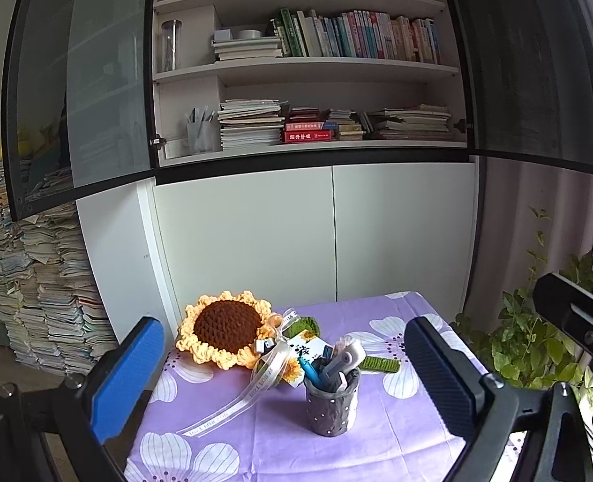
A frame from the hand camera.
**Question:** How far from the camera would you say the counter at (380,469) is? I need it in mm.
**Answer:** Roughly 270 mm.

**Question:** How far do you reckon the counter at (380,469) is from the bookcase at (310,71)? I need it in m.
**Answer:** Roughly 1.016 m.

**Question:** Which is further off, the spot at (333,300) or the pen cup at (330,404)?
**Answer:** The spot at (333,300).

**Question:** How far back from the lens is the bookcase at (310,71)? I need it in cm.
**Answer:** Roughly 82.5 cm.

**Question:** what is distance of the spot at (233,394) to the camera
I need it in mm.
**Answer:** Roughly 421 mm.

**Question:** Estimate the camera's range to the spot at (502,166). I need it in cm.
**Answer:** Roughly 77.5 cm.

